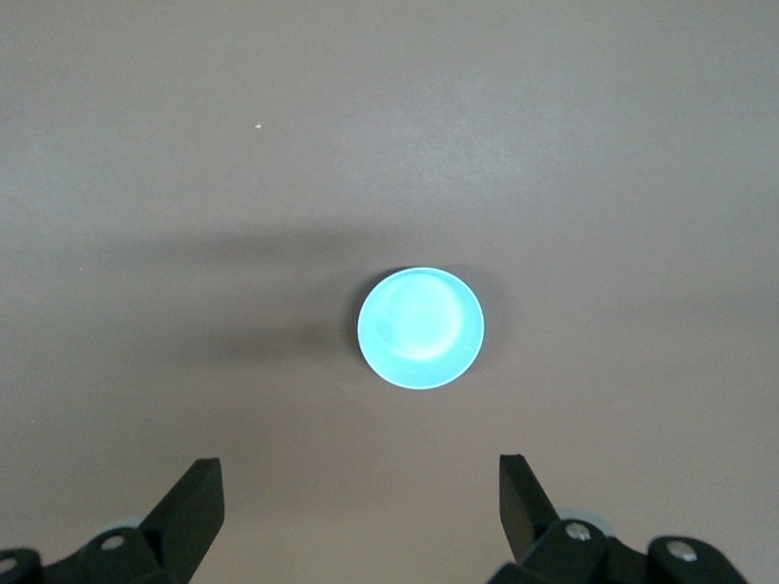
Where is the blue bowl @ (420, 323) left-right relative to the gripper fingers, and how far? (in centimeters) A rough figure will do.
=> That's 4cm to the right.
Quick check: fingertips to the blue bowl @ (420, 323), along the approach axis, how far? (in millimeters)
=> I'd say 325mm.
